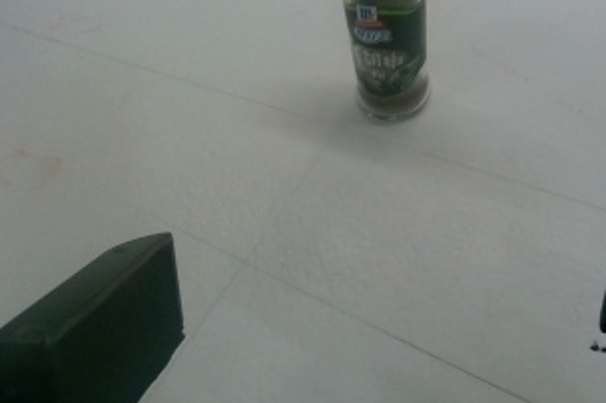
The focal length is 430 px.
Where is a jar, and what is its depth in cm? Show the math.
Position in the image: (387, 50)
Edges: (352, 52), (426, 49)
Size in pixels = sqrt((426 - 352)^2 + (52 - 49)^2) = 74 px
Real size ≈ 3.6 cm
Depth = focal length * real size / size in pixels = 430 * 3.6 / 74 = 20.9 cm
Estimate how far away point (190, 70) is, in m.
0.293
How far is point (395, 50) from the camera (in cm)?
20.0
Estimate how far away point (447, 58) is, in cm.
25.9
